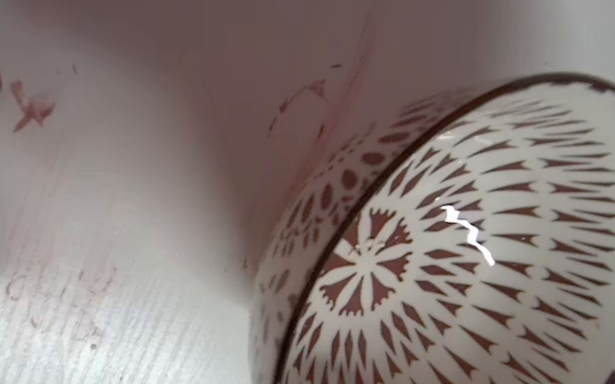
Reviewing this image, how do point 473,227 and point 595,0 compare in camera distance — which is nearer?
point 473,227

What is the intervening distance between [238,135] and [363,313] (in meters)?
0.069

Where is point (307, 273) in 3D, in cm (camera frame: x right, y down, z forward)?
(-0.1, 1.5, 9.9)

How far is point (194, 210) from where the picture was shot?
0.145m

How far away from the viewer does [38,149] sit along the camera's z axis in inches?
4.63

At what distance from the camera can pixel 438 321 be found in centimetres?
18.0

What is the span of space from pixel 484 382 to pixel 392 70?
95 mm

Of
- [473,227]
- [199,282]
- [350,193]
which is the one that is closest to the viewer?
[350,193]

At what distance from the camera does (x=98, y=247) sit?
13.2cm

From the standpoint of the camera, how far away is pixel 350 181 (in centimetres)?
10.5

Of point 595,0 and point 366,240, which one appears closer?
point 366,240

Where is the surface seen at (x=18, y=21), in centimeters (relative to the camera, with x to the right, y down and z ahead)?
(-6.5, -3.6, 10.9)

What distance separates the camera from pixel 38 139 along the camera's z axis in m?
0.117

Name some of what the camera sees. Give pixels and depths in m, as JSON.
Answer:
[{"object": "bowl", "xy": [464, 307], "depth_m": 0.180}]

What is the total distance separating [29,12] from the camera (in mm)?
110

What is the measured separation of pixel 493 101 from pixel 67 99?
93 mm

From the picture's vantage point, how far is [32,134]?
11.6 centimetres
